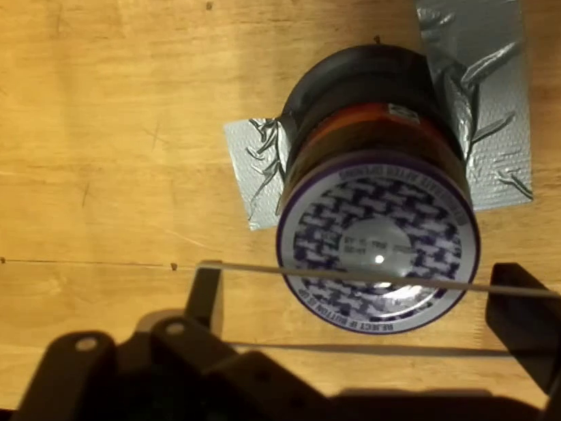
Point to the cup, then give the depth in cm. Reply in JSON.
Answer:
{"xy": [376, 213], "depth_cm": 16.1}

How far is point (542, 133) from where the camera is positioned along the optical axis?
0.899 ft

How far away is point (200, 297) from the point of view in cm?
13.1

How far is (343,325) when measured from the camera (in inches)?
7.05

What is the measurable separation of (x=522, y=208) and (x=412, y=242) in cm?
16.1

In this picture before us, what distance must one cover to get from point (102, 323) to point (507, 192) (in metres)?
0.293

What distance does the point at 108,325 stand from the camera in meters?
0.373

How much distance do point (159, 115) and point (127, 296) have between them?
138 mm

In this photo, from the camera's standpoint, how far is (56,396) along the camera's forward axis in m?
0.090

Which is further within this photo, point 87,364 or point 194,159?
point 194,159

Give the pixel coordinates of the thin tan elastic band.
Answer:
(362, 278)

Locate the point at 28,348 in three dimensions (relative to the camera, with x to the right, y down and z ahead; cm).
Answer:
(-20.2, 11.0, 39.5)

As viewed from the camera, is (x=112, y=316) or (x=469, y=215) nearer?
(x=469, y=215)

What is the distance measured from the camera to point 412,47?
0.267 m

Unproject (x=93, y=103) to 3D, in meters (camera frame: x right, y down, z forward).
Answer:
(-0.116, -0.066, 0.306)

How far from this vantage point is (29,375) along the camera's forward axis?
0.407 m

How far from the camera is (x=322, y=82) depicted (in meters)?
0.270

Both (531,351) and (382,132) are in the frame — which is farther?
(382,132)

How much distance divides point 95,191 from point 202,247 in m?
0.081
